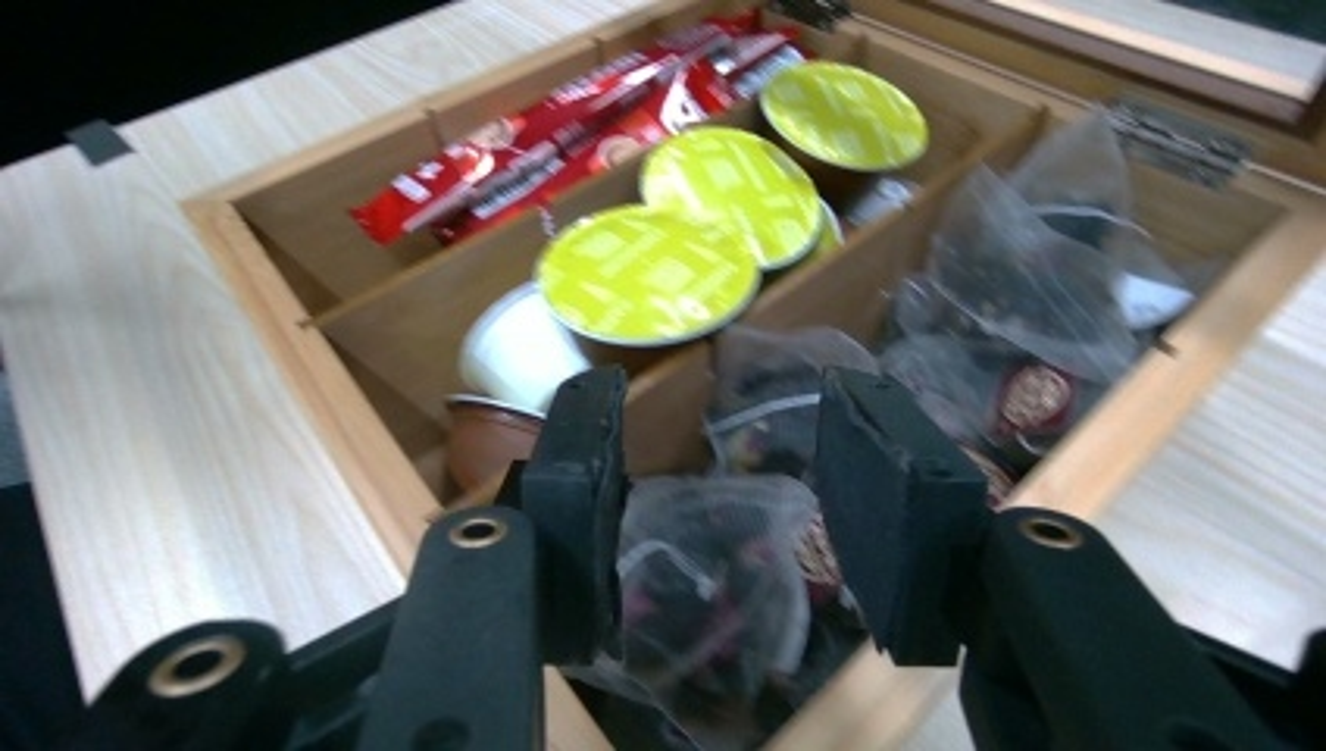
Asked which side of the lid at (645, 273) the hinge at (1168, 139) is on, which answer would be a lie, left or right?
left
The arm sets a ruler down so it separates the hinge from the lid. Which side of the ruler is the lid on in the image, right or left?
left
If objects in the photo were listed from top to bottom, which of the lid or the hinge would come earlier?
the hinge
